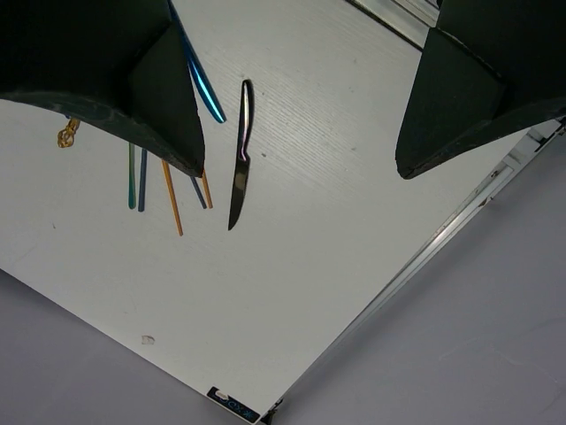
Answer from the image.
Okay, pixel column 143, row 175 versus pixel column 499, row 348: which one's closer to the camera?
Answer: Pixel column 499, row 348.
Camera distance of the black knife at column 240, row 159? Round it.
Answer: 48 cm.
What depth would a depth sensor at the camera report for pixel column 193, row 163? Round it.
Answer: 13 cm.
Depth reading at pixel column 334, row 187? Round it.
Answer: 47 cm.
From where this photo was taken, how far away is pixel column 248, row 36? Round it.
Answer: 42 cm.
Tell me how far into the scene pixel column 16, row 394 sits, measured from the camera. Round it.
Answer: 53 cm.
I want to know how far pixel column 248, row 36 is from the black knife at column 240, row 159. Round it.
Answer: 16 cm.
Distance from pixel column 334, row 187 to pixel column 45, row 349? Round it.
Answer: 57 cm.
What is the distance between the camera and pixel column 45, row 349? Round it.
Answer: 60 cm.
